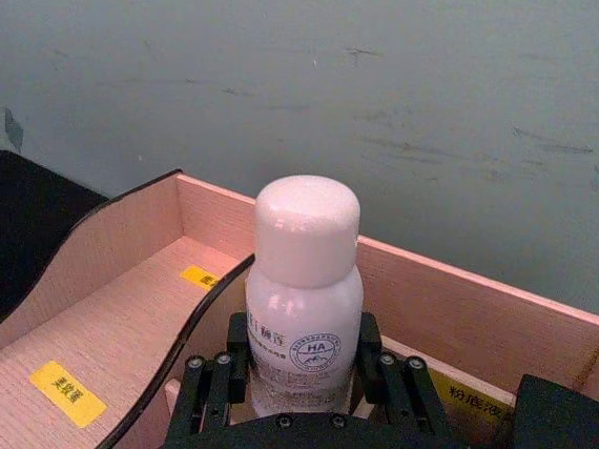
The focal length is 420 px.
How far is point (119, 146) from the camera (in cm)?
50.3
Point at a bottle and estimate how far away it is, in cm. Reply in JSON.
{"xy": [303, 283], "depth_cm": 12.2}
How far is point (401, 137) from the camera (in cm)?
28.3
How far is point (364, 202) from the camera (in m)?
0.323
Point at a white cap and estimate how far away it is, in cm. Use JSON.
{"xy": [308, 215], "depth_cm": 11.5}
